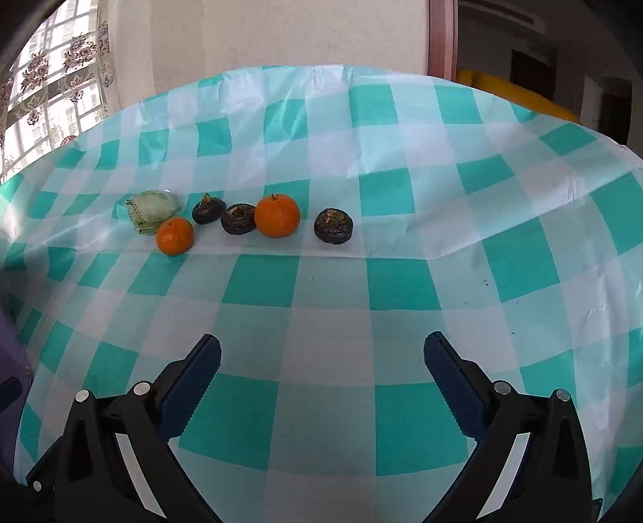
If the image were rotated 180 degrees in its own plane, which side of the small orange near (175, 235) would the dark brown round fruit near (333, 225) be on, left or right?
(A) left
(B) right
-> (A) left
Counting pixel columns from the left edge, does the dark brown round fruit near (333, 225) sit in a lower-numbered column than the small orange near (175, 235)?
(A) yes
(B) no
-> (B) no
